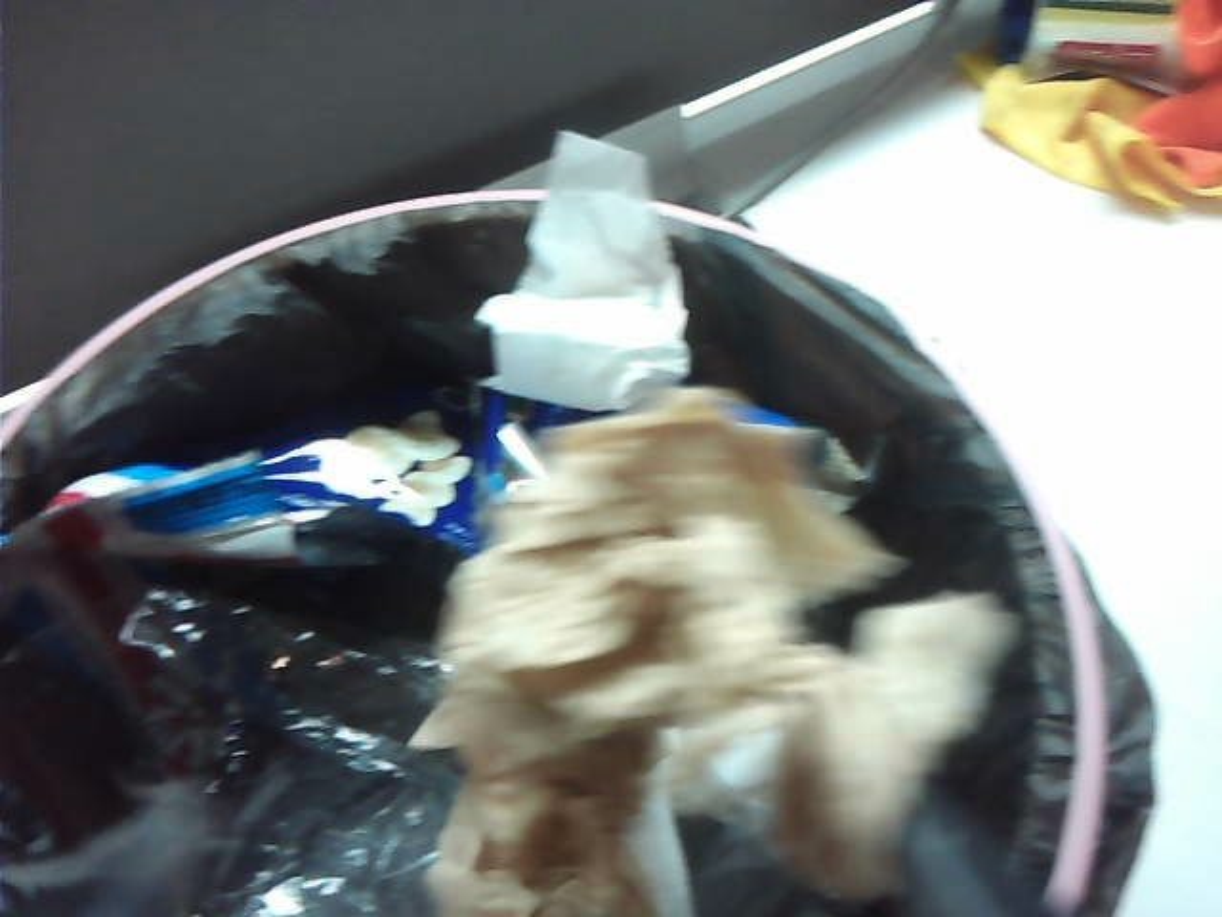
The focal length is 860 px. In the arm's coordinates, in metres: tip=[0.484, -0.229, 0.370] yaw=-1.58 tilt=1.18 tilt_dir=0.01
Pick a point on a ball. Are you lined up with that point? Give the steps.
Ball: pixel (669, 612)
Going straight down, the gripper lands: below the image
Offset right in the image: about 0.015 m
Offset up in the image: about 0.037 m
Image right, in the arm's axes = (cos(yaw), sin(yaw)) = (cos(-1.58), sin(-1.58)) = (-0.009, -1.000)
Image up, in the arm's axes = (-sin(yaw), cos(yaw)) = (1.000, -0.009)
Move = offset right * image right + offset up * image up = 0.015 * (-0.009, -1.000) + 0.037 * (1.000, -0.009) = (0.037, -0.015) m
Goal = tip + move = (0.484, -0.229) + (0.037, -0.015) = (0.521, -0.244) m
Length of the move = sqrt(0.037^2 + (-0.015)^2) = 0.040 m
Lined up (within 0.02 m)? 0.040 >= 0.02, so no
